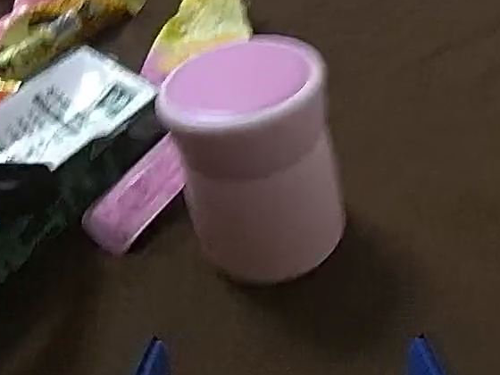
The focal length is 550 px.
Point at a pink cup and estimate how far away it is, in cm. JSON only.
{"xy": [244, 111], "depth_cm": 14.7}
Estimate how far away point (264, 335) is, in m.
0.17
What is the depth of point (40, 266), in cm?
20.6
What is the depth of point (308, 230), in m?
0.18
